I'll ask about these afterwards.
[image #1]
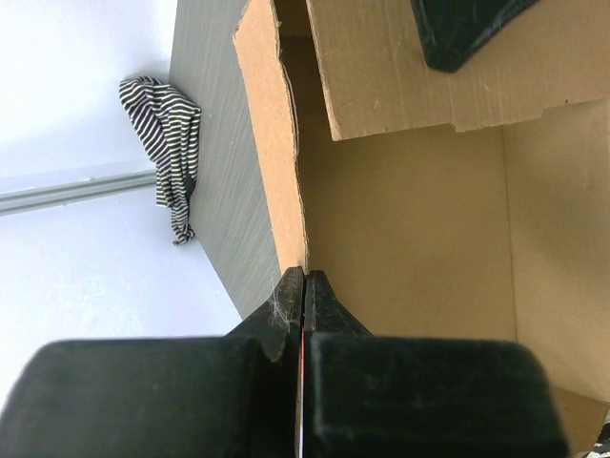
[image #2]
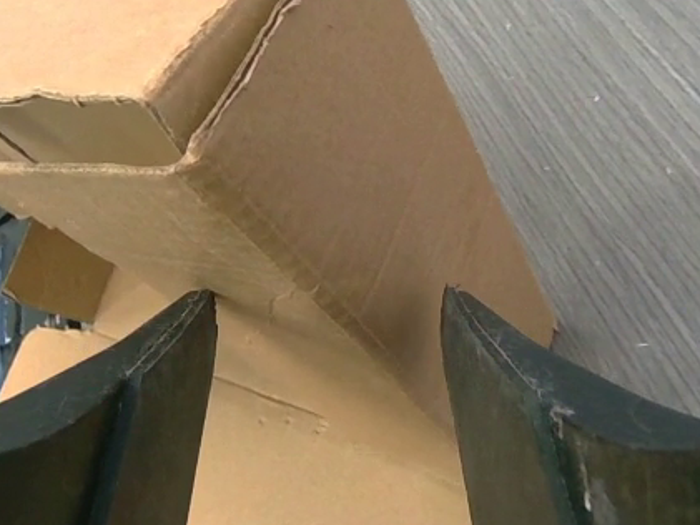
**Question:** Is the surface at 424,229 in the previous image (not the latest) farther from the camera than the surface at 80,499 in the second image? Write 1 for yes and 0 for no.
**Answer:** 1

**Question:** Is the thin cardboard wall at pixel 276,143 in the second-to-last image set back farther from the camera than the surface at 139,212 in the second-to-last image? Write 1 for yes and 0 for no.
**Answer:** 0

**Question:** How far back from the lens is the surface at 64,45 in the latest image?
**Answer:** approx. 108mm

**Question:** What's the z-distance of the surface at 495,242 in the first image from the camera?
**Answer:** approx. 272mm

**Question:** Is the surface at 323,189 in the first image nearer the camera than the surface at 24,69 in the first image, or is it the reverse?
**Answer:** the surface at 323,189 in the first image

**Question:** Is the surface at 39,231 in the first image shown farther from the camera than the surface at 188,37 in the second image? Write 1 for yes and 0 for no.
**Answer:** 1

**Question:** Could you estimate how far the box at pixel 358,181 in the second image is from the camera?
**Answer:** approx. 124mm

